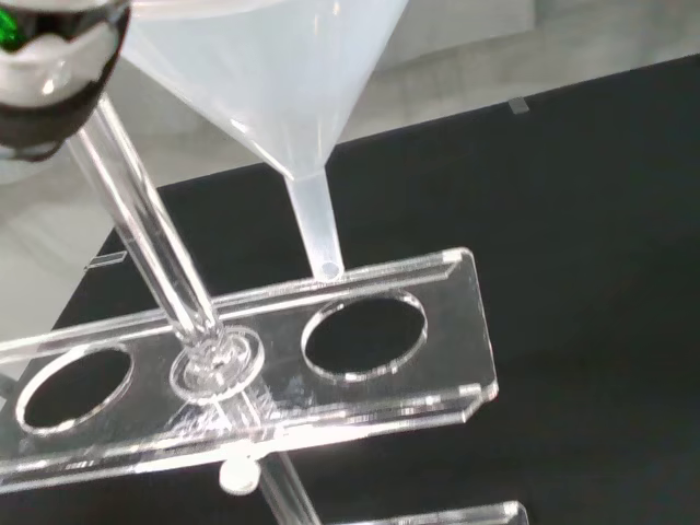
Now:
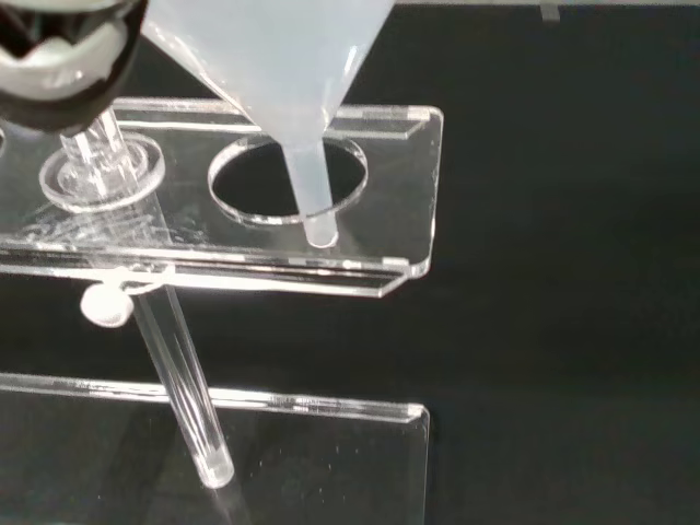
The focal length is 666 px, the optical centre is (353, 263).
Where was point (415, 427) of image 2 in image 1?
[514, 523]
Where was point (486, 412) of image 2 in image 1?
[579, 494]
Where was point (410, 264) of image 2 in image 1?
[482, 387]
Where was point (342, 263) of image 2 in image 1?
[426, 399]
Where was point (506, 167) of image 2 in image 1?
[534, 257]
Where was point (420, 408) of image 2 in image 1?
[516, 505]
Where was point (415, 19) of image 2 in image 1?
[415, 143]
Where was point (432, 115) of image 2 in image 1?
[463, 255]
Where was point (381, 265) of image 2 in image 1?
[458, 394]
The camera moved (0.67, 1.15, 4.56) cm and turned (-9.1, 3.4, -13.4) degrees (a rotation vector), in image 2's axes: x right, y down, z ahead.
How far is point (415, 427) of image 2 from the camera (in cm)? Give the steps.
In image 1: (514, 523)
Lens distortion: small
Corrected for the turn = (514, 523) rotated by (9.1, -3.4, 13.4) degrees = (417, 430)
Parallax in y = 430 − 427 = 3 px, too small to triangulate
Estimated depth ≈ 34.2 cm
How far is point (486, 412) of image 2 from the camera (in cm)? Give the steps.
In image 1: (579, 494)
Lens distortion: small
Corrected for the turn = (579, 494) rotated by (9.1, -3.4, 13.4) degrees = (483, 417)
Parallax in y = 417 − 412 = 5 px, too small to triangulate
Estimated depth ≈ 35.0 cm
